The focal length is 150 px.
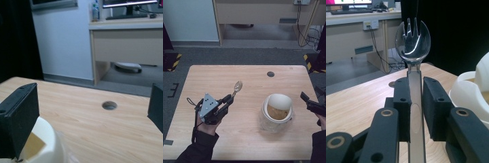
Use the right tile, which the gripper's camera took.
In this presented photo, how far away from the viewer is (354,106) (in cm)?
44.7

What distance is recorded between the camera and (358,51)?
1527 millimetres

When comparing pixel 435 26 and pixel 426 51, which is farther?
pixel 435 26

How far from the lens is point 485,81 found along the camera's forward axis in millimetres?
233

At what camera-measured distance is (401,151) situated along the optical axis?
0.325 m

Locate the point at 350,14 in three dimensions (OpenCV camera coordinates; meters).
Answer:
(-0.584, -0.696, 1.473)

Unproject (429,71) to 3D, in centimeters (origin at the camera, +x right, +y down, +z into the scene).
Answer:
(9.9, -4.8, 67.1)

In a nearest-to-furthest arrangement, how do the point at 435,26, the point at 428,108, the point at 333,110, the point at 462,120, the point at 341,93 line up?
the point at 462,120, the point at 428,108, the point at 333,110, the point at 341,93, the point at 435,26

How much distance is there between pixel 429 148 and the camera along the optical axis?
0.335 metres

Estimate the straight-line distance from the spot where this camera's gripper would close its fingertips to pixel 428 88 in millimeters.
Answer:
25

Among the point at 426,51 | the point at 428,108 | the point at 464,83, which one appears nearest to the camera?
the point at 428,108

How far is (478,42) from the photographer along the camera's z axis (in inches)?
42.32

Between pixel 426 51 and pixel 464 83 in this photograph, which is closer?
pixel 426 51

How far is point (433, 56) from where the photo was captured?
1552 millimetres

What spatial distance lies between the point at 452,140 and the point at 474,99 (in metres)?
0.175

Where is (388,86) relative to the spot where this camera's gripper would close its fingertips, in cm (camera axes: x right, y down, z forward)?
(-7.5, 1.3, 43.9)

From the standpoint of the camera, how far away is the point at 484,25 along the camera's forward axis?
100.1 cm

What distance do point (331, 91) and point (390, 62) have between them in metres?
0.883

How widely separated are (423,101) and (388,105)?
2.8cm

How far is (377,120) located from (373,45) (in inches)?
64.40

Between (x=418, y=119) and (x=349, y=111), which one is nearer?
(x=418, y=119)

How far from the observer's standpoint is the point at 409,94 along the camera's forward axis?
83mm

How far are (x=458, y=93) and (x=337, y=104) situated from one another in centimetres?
37.1

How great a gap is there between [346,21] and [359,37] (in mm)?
203

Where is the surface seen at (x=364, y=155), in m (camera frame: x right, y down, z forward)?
(-0.014, 0.024, 0.046)

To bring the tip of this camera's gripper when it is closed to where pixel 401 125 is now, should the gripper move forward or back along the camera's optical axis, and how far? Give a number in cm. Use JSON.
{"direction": "back", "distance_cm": 3.5}

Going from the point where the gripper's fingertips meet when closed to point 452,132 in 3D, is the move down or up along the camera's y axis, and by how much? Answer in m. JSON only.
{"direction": "down", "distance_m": 0.019}
